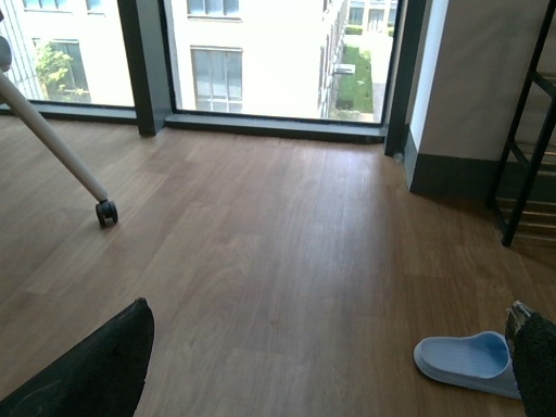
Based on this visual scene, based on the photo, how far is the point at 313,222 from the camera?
1.035 meters

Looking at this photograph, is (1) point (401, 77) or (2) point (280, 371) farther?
(1) point (401, 77)

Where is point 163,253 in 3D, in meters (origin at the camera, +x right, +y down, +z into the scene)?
(-0.244, 0.097, 0.927)

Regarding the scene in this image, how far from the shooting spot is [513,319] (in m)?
0.093

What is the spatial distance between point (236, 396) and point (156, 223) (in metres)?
0.533

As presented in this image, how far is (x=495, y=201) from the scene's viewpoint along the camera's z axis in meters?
1.073

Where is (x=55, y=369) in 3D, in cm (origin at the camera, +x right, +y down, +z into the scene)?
(-3.8, 2.8, 7.4)

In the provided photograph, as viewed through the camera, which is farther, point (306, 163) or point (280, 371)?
point (306, 163)

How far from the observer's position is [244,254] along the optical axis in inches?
36.45

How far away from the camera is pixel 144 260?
90.8 centimetres

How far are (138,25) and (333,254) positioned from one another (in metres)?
1.012

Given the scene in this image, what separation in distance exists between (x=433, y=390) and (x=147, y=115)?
129.7 cm

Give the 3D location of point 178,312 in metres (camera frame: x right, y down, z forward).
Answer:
(-0.178, 0.186, 0.772)

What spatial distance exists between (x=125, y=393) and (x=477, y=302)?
82.2 cm

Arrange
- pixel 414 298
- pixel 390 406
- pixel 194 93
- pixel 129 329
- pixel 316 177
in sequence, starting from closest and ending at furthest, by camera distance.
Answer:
pixel 129 329 → pixel 390 406 → pixel 414 298 → pixel 316 177 → pixel 194 93

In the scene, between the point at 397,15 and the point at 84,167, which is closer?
the point at 84,167

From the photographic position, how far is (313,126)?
1.561 m

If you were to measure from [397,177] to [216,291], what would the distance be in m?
0.676

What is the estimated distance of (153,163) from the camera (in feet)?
4.429

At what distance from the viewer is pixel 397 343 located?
0.707m

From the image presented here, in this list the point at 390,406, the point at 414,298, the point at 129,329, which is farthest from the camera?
the point at 414,298

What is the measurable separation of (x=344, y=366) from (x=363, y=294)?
0.567 feet

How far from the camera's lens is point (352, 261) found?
0.899 metres
